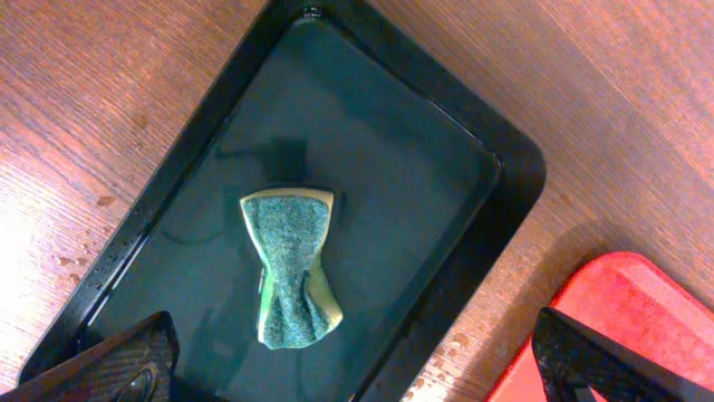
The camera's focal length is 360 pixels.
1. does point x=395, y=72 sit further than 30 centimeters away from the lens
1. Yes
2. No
2. No
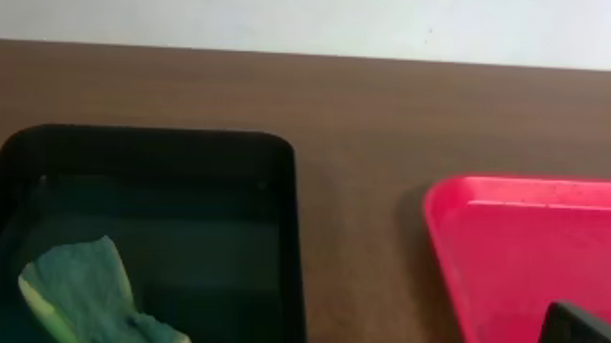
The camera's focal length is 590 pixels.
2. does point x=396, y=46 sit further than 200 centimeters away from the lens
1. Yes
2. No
2. No
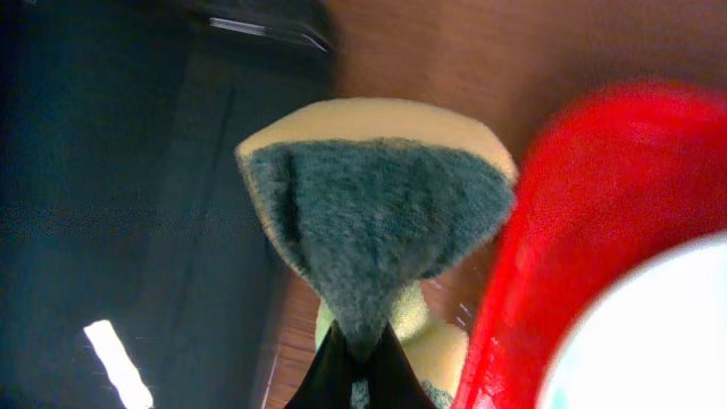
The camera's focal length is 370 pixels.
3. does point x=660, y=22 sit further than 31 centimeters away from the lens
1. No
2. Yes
1. No
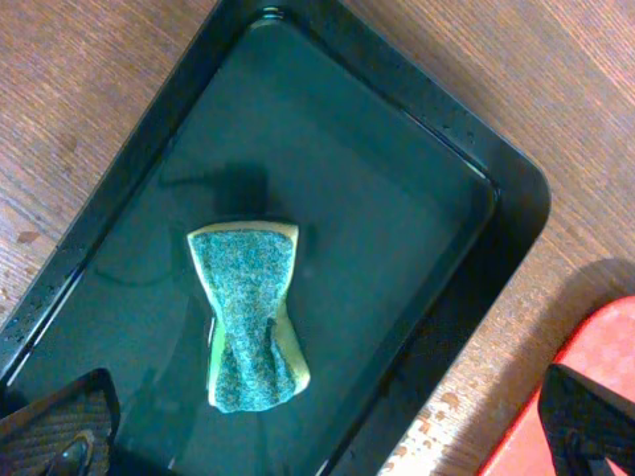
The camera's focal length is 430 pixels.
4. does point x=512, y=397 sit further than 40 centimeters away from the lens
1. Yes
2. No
2. No
